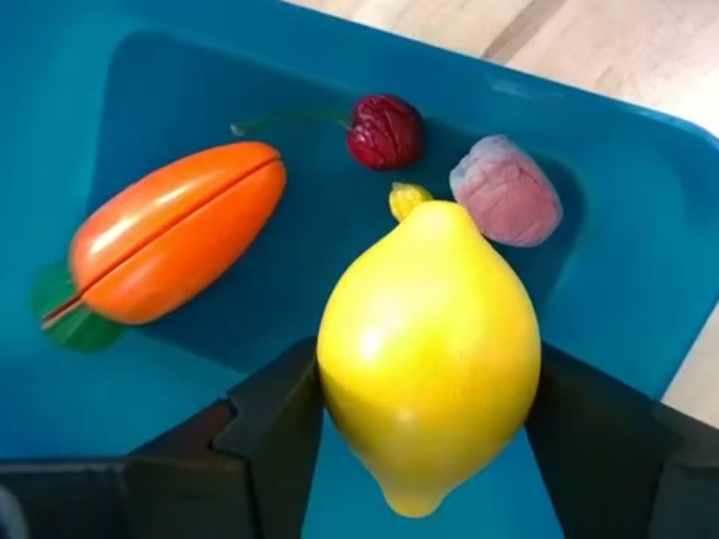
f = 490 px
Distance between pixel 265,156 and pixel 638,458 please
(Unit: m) 0.129
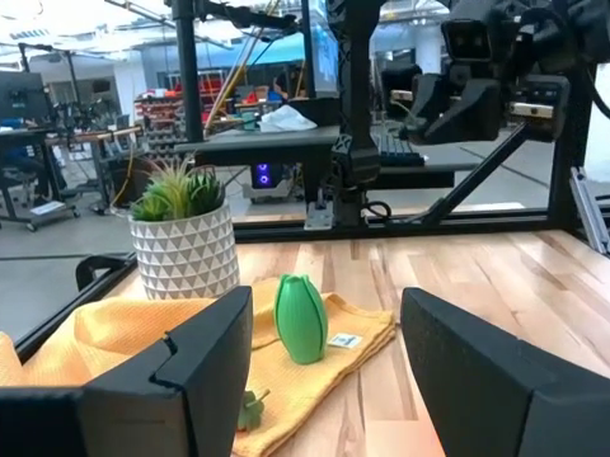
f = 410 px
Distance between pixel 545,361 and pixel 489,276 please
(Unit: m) 0.511
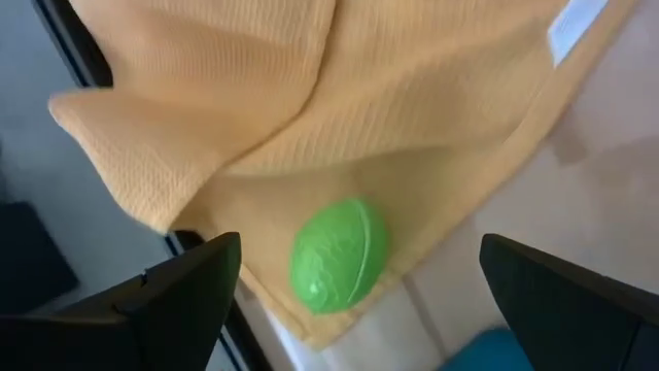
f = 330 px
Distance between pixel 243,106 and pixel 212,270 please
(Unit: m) 0.137
